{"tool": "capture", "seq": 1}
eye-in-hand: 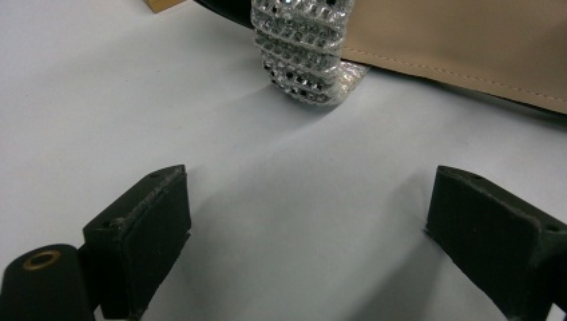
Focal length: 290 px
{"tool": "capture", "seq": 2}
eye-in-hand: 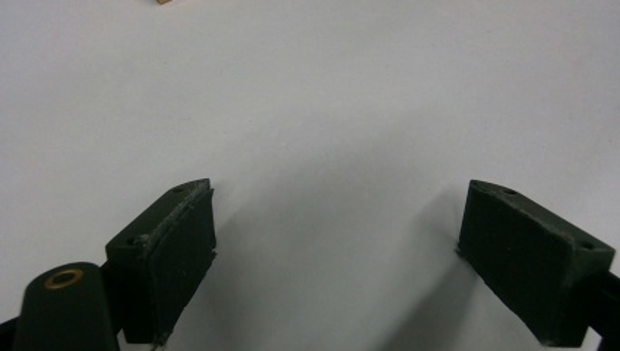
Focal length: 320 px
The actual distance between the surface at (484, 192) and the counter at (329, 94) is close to 78 mm.
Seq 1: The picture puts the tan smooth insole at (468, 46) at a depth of 114 mm.
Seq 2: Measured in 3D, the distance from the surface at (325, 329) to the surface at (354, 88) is 97 mm.
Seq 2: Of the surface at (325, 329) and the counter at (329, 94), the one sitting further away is the counter at (329, 94).
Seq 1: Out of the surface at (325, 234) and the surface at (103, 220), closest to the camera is the surface at (103, 220).
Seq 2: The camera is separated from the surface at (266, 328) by 98 mm.
